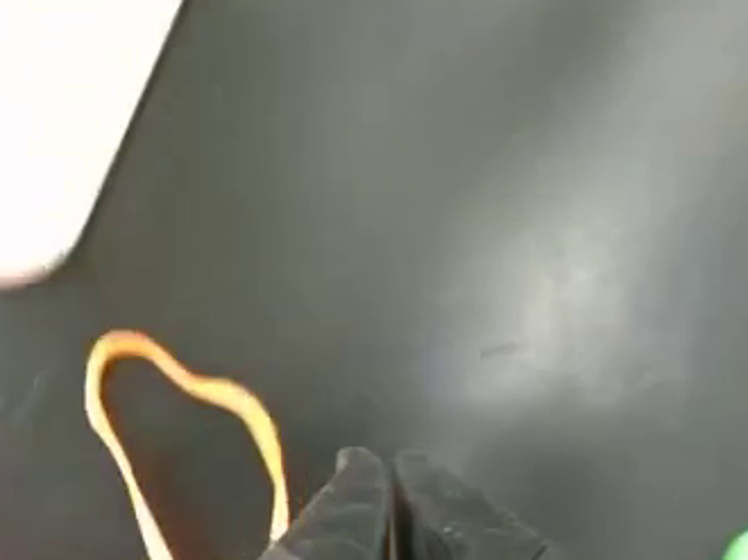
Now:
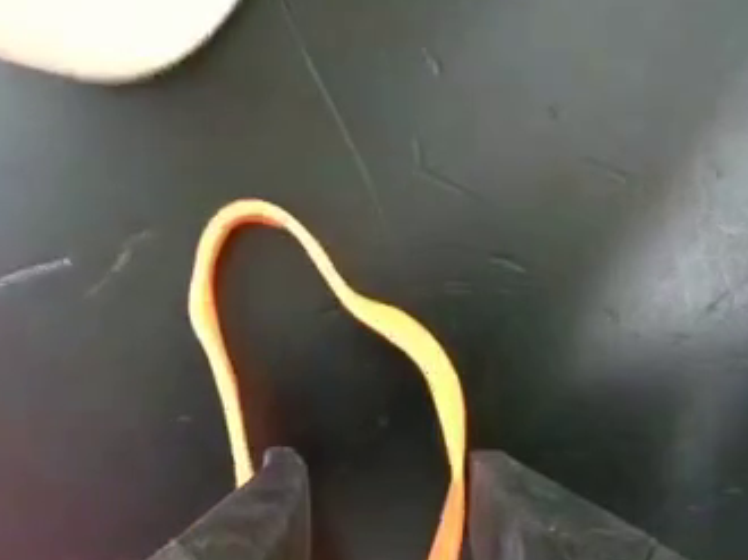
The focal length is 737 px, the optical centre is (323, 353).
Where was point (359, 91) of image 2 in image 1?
[176, 261]
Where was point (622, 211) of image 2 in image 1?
[346, 308]
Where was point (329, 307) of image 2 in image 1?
[179, 397]
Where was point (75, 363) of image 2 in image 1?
[10, 468]
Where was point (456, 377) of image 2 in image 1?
[268, 427]
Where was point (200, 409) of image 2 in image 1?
[103, 481]
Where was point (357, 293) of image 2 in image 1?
[195, 385]
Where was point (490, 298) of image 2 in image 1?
[279, 373]
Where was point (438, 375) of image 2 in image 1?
[256, 427]
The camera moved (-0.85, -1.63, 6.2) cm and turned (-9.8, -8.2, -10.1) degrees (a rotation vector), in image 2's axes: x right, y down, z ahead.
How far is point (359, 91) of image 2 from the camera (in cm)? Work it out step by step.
Match in image 1: (176, 261)
Lens distortion: small
Without the rotation = (176, 261) rotated by (9.8, 8.2, 10.1) degrees = (309, 116)
Disparity in x = 309 - 359 = -50 px
Pixels from centre = 309 - 323 = -14 px
Depth = (focal length * move right - pixels from centre * move ahead) / disparity = (737 * (-0.85) - (-14) * 6.2) / (-50) = (-626.45 - (-86.8)) / (-50) = -539.65 / (-50) = 10.8 cm
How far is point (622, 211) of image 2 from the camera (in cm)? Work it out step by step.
Match in image 1: (346, 308)
Lens distortion: small
Without the rotation = (346, 308) rotated by (9.8, 8.2, 10.1) degrees = (474, 192)
Disparity in x = 474 - 622 = -148 px
Pixels from centre = 474 - 323 = 151 px
Depth = (focal length * move right - pixels from centre * move ahead) / disparity = (737 * (-0.85) - 151 * 6.2) / (-148) = (-626.45 - 936.2) / (-148) = -1562.65 / (-148) = 10.6 cm
